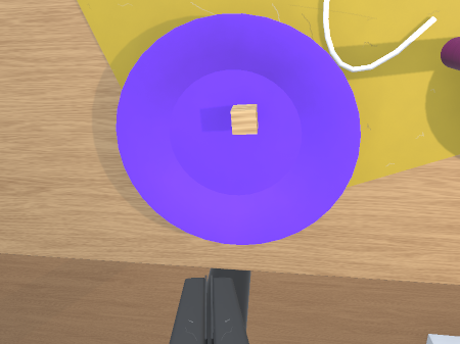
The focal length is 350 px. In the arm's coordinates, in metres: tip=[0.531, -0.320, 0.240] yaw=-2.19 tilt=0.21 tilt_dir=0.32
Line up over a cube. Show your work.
Cube: pixel (244, 119)
Spot straight below the gripper: (246, 123)
Offset right in the image ≈ -0.002 m
Offset up in the image ≈ 0.004 m
Image right, in the arm's axes = (cos(yaw), sin(yaw)) = (cos(-2.19), sin(-2.19)) = (-0.580, -0.814)
Image up, in the arm's axes = (-sin(yaw), cos(yaw)) = (0.814, -0.580)
Move = offset right * image right + offset up * image up = -0.002 * (-0.580, -0.814) + 0.004 * (0.814, -0.580) = (0.004, -0.001) m
New position = tip + move = (0.531, -0.320) + (0.004, -0.001) = (0.535, -0.321) m
Length of the move = sqrt(0.004^2 + (-0.001)^2) = 0.004 m
Lined up already (within 0.02 m)? 0.004 < 0.02, so yes
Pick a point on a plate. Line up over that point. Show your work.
Plate: pixel (223, 166)
Spot straight below the gripper: (246, 123)
Offset right in the image ≈ -0.021 m
Offset up in the image ≈ -0.048 m
Image right, in the arm's axes = (cos(yaw), sin(yaw)) = (cos(-2.19), sin(-2.19)) = (-0.580, -0.814)
Image up, in the arm's axes = (-sin(yaw), cos(yaw)) = (0.814, -0.580)
Move = offset right * image right + offset up * image up = -0.021 * (-0.580, -0.814) + (-0.048) * (0.814, -0.580) = (-0.027, 0.045) m
New position = tip + move = (0.531, -0.320) + (-0.027, 0.045) = (0.504, -0.275) m
Length of the move = sqrt((-0.027)^2 + 0.045^2) = 0.052 m
Lined up already (within 0.02 m)? 0.052 >= 0.02, so no
